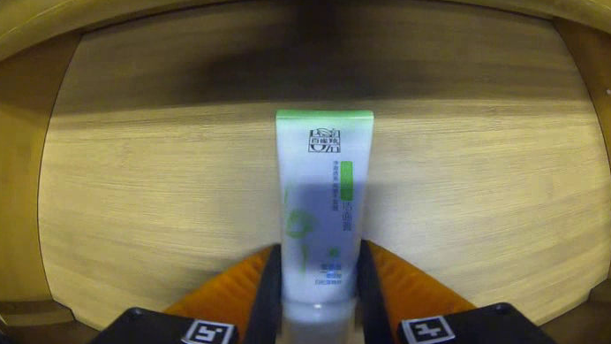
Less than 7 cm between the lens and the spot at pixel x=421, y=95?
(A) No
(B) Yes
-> A
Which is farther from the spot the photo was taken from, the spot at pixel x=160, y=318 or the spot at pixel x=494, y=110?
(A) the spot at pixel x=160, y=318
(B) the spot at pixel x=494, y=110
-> B
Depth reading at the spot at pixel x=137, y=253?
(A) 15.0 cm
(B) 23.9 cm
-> A
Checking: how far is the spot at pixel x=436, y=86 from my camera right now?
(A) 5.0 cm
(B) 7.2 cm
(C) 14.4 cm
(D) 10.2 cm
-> C
